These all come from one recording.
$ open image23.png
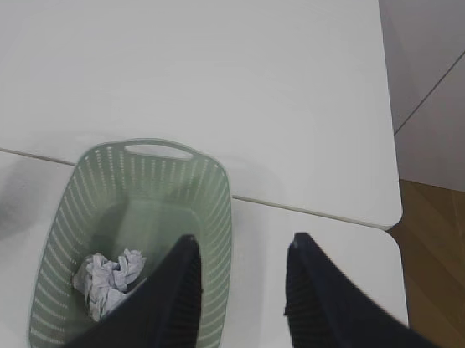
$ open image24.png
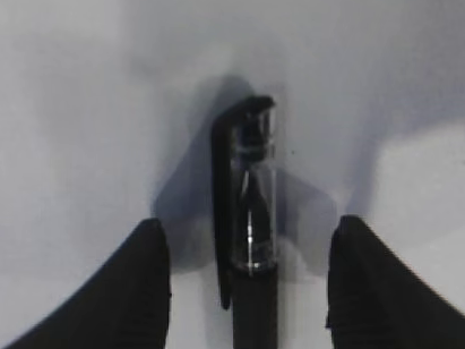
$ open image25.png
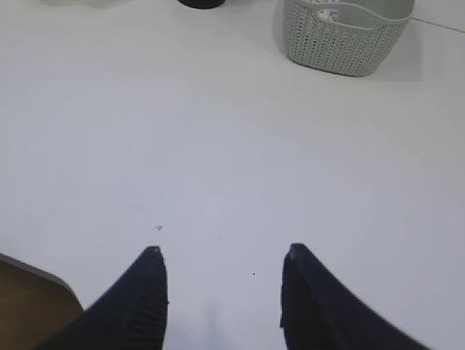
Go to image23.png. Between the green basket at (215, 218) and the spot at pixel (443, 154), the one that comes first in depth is the green basket at (215, 218).
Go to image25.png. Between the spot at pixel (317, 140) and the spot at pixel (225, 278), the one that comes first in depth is the spot at pixel (225, 278).
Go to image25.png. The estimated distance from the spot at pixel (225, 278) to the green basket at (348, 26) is 32 centimetres.
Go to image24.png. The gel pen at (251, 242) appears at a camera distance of 12 centimetres.
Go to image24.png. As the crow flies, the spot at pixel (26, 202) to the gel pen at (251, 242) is 5 centimetres.
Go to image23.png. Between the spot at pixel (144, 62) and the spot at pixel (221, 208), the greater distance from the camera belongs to the spot at pixel (144, 62).
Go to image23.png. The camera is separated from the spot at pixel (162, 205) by 48 centimetres.
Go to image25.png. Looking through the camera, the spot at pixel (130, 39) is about 55 centimetres away.
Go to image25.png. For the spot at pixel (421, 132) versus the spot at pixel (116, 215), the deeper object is the spot at pixel (421, 132).
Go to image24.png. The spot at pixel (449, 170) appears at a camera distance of 12 centimetres.
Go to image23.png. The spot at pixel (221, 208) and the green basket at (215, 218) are 2 centimetres apart.
